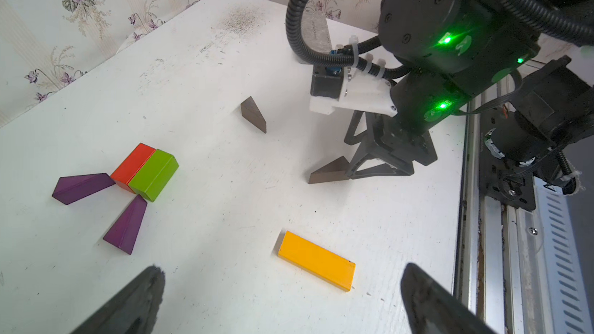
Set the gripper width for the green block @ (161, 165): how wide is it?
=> Around 3.8 cm, I'd say.
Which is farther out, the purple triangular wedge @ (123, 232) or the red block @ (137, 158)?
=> The red block is further away.
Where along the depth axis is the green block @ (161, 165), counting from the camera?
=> About 33.7 cm.
